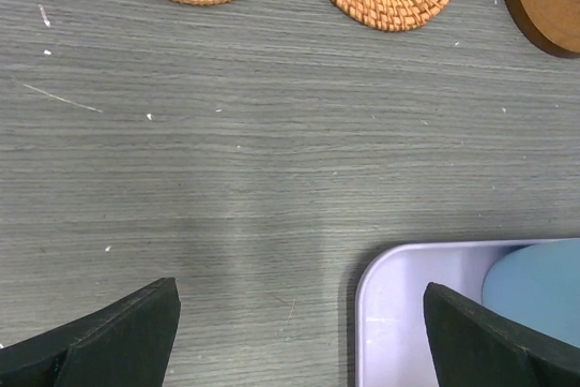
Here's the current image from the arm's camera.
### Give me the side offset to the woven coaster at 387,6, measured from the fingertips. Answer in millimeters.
Close to 50 millimeters right.

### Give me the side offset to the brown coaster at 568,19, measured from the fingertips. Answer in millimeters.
Close to 178 millimeters right.

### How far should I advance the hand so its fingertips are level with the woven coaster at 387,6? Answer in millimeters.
184 millimeters.

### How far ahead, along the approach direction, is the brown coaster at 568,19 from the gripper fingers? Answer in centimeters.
Estimated 21.2 centimeters.

